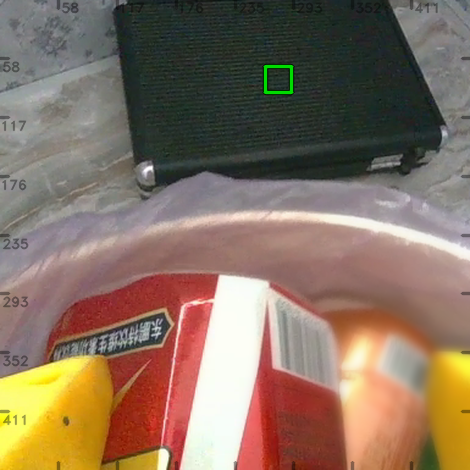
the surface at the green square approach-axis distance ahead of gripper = 15 in
